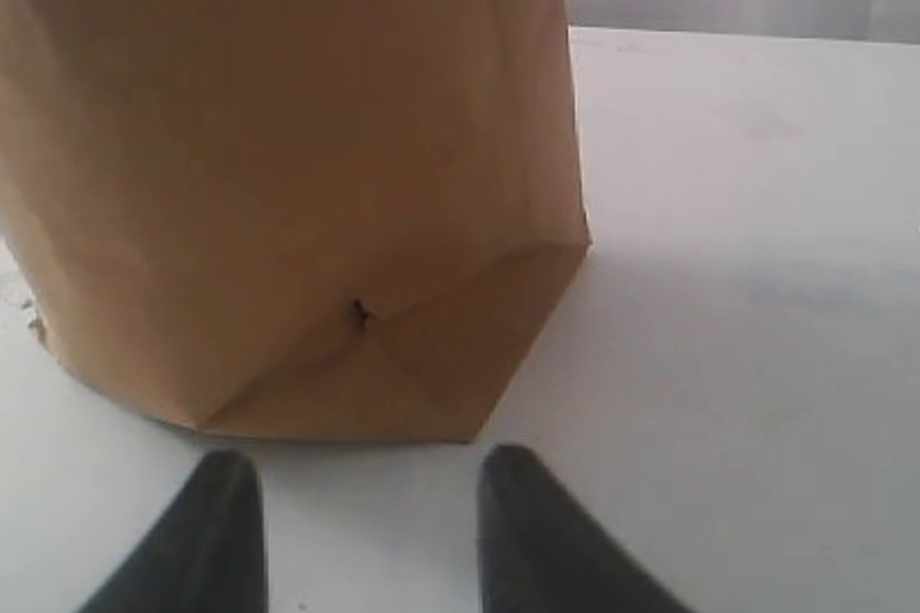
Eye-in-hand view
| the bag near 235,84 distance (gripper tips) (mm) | 200 |
